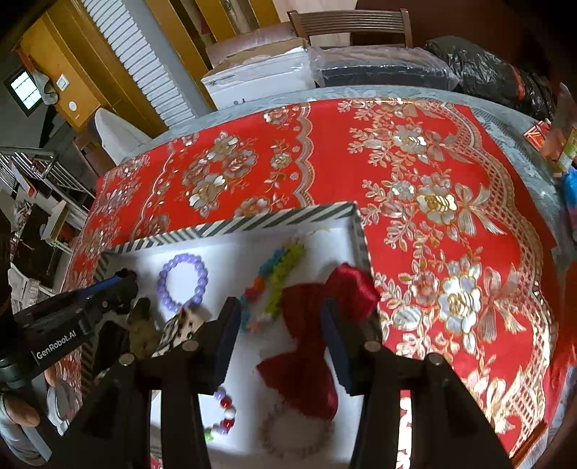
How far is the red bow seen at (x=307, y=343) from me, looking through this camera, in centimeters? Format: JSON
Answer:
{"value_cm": 14.1}
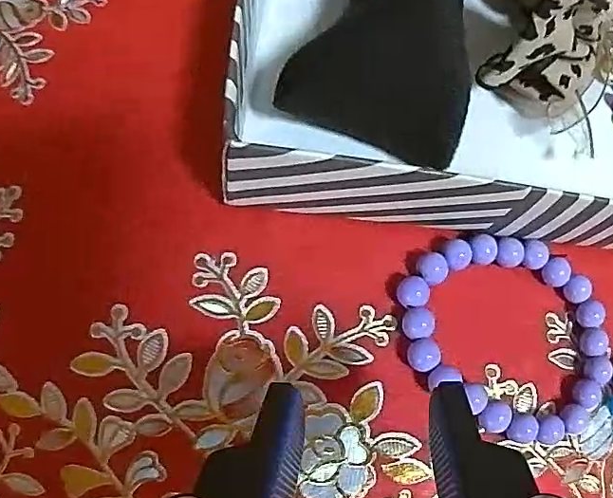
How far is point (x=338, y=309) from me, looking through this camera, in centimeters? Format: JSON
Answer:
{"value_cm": 16.5}
